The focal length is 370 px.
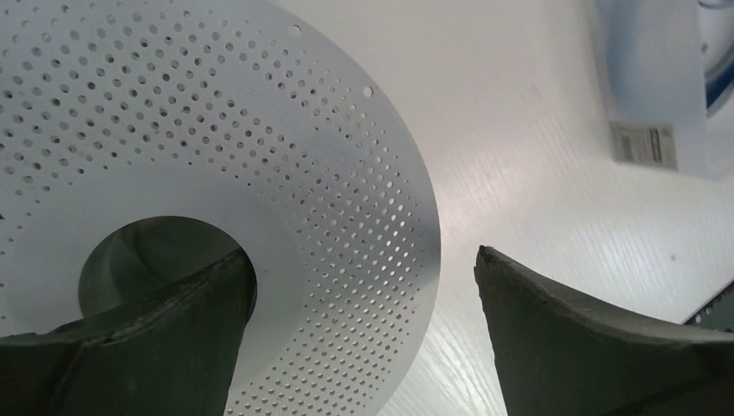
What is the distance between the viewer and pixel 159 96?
0.106m

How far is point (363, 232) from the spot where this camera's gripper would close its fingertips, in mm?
18

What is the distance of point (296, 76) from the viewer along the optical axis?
114 mm

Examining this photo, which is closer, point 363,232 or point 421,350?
point 363,232

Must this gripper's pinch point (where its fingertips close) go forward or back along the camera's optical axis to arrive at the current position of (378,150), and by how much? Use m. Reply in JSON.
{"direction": "back", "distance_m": 0.022}

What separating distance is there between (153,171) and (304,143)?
0.151ft

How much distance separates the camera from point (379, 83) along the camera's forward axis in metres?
0.193

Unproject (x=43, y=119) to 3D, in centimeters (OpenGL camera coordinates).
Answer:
(-8.9, 2.5, -10.1)

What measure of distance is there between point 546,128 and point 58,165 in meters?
0.238

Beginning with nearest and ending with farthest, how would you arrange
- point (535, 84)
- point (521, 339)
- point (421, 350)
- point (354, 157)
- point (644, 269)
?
point (521, 339)
point (354, 157)
point (535, 84)
point (421, 350)
point (644, 269)

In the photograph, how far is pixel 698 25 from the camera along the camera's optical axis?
0.800 feet

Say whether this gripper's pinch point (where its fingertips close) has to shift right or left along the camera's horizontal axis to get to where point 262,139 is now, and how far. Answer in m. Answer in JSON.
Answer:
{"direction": "left", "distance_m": 0.031}

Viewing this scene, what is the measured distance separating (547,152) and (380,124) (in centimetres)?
15.4

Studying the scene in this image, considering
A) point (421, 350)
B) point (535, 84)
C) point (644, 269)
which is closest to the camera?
point (535, 84)

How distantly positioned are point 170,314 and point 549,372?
0.295 feet

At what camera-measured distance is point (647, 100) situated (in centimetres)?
24.8

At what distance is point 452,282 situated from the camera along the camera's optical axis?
0.778 ft

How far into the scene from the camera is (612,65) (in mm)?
232

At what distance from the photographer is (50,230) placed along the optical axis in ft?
0.357

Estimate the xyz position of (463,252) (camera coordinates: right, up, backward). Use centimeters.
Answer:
(6.0, -2.7, -23.5)

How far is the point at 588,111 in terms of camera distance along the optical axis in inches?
9.28

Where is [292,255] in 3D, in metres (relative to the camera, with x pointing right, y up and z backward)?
(-0.027, -0.016, -0.129)

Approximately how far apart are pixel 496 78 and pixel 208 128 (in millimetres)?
165

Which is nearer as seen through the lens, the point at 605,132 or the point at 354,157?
the point at 354,157

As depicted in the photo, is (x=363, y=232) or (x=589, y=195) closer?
(x=363, y=232)

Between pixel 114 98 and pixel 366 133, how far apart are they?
0.244 feet

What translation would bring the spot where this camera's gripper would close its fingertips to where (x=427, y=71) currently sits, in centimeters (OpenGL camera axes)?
(3.3, 9.2, -4.9)
